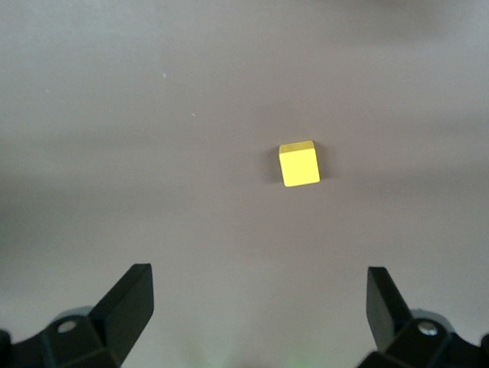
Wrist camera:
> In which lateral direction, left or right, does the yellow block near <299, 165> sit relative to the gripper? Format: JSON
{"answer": "right"}
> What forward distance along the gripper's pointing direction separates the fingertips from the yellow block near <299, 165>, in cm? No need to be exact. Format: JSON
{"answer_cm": 34}
